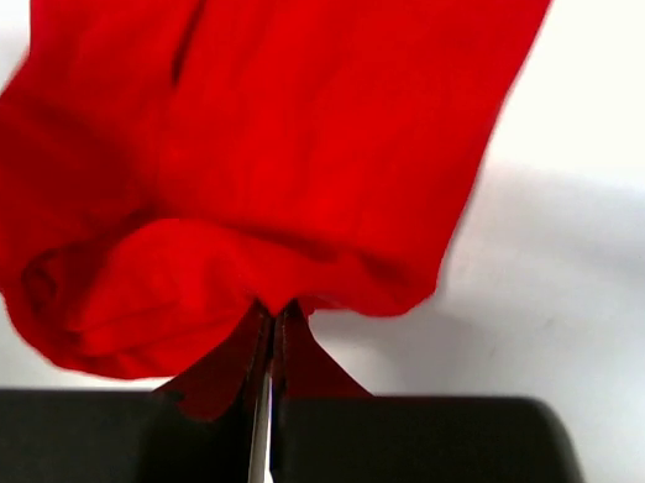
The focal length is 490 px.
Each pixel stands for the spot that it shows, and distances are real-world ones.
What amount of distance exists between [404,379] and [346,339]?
3.0cm

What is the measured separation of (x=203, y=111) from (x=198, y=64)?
0.066ft

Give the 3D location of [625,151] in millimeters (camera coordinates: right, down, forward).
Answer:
(98, -29, 162)

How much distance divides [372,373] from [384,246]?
60 millimetres

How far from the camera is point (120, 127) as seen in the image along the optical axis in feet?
0.752

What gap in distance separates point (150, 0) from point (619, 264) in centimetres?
21.8

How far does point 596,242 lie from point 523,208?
0.086ft

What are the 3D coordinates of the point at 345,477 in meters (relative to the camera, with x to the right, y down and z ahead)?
(0.001, 0.015, 0.030)

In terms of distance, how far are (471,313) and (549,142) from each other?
0.068 metres

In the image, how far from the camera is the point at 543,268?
0.178 meters

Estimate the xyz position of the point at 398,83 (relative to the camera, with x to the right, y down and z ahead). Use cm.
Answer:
(2.8, -5.9, 18.4)

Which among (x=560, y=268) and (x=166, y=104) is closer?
(x=560, y=268)

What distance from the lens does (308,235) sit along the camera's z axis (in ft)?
0.669

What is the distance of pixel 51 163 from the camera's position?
0.658 ft

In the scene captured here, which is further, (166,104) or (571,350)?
(166,104)

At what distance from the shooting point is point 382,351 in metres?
0.209

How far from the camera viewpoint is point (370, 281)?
0.191 metres

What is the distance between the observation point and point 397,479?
0.030m

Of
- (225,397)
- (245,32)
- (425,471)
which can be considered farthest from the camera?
(245,32)

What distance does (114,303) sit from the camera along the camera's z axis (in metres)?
0.211

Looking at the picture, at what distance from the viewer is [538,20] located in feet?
0.536

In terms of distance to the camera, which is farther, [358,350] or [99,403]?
[358,350]

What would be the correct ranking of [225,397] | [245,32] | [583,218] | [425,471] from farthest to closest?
[245,32], [583,218], [225,397], [425,471]
